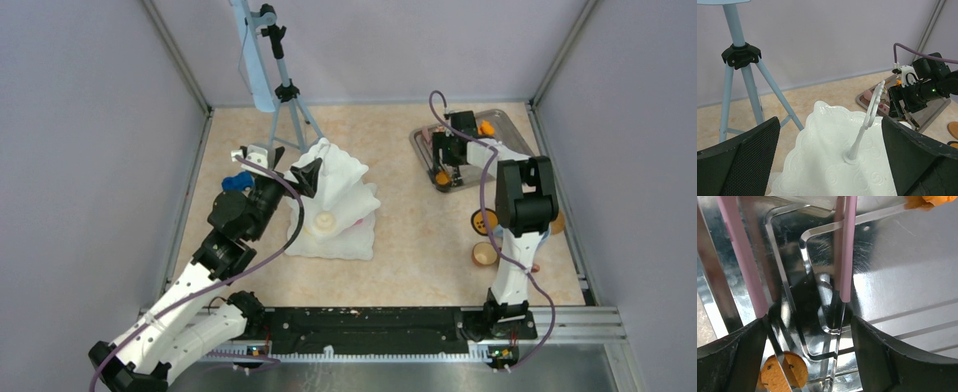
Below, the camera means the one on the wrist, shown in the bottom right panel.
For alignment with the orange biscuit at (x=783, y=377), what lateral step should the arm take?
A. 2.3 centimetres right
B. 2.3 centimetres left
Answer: B. 2.3 centimetres left
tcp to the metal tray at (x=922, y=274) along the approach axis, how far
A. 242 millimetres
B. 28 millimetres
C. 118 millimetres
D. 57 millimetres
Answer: B. 28 millimetres
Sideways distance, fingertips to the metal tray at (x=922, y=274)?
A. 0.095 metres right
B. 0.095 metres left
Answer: A. 0.095 metres right
